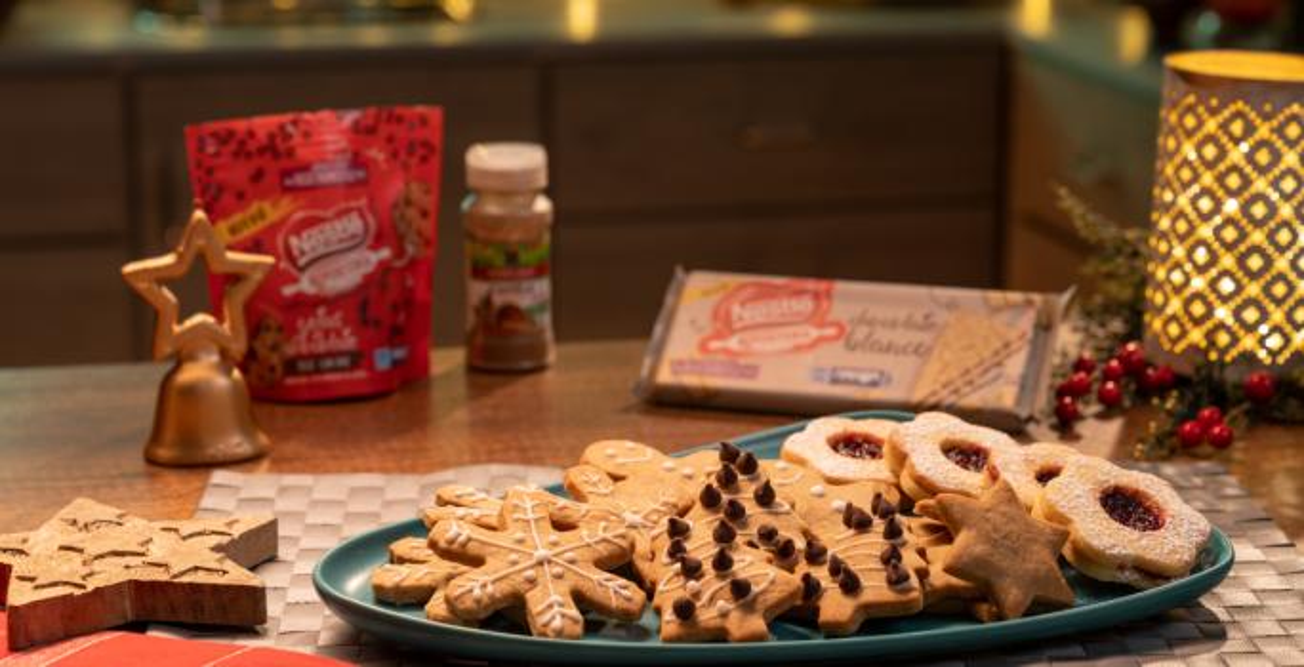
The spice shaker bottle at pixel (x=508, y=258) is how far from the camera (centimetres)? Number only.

158.2

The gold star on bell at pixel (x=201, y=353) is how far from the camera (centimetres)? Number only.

145.0

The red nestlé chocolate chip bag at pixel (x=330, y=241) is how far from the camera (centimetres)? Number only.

154.7

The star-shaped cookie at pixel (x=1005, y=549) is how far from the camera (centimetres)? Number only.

124.5

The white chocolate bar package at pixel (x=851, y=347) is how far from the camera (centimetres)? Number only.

154.8

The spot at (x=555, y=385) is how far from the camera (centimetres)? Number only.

159.7

